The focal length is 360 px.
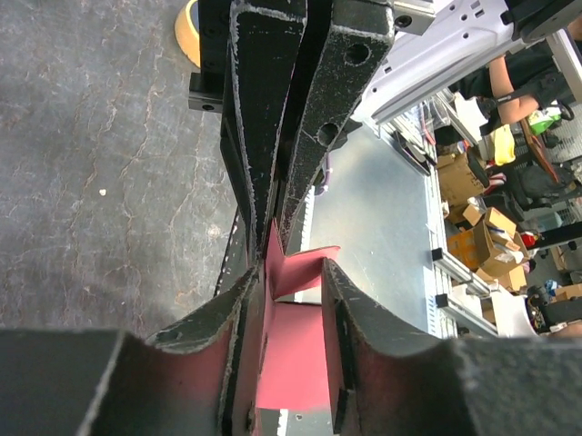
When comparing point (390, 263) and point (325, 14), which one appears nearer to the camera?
point (325, 14)

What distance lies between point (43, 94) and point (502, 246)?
101.40 inches

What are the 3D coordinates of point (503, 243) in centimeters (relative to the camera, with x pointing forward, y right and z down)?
(233.6, 136.3, 16.6)

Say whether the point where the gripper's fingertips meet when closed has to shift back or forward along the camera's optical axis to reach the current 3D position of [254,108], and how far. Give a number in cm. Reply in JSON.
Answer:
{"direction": "back", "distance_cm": 2.5}

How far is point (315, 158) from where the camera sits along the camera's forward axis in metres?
0.141

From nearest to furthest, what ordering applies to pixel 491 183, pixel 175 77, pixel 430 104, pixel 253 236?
pixel 253 236, pixel 175 77, pixel 430 104, pixel 491 183

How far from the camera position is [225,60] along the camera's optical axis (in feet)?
0.451

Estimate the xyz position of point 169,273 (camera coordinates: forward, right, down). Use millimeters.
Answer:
(377, -135, 58)

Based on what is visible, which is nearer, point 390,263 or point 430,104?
point 390,263

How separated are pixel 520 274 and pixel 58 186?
2.976 m

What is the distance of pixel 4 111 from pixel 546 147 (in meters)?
4.719

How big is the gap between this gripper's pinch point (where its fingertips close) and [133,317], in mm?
254

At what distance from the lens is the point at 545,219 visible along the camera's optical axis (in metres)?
3.813

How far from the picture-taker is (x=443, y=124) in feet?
4.056

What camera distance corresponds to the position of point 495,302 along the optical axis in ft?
3.000

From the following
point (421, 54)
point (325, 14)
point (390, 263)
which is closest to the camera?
point (325, 14)

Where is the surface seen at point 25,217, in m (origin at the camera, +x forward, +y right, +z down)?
(0.304, -0.234, -0.001)

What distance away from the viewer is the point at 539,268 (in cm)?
424.8

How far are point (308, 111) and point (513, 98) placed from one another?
1.464 metres

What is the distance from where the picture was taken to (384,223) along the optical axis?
0.725m

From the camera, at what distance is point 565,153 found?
12.419 ft

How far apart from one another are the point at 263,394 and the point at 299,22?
159 mm

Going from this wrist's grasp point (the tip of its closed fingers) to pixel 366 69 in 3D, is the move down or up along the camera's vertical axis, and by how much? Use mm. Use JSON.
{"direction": "up", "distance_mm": 68}

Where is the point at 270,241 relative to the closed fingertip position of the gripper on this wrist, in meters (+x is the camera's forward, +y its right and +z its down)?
(0.002, -0.009, -0.010)

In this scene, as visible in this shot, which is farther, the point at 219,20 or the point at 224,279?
the point at 224,279

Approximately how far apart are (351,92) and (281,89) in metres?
0.024

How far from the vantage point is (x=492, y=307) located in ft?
3.039
